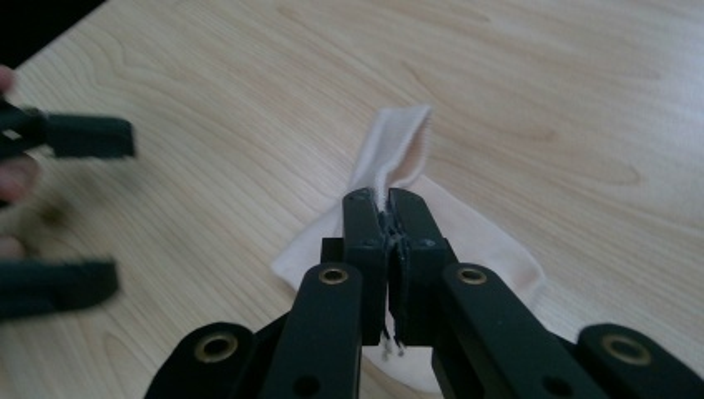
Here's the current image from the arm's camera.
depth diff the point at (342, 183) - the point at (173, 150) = -3.4 cm
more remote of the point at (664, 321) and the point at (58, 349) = The point at (58, 349)
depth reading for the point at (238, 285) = 18.1 cm
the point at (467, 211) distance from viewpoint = 17.5 cm
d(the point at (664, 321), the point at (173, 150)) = 26.5 cm
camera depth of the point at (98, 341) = 18.2 cm
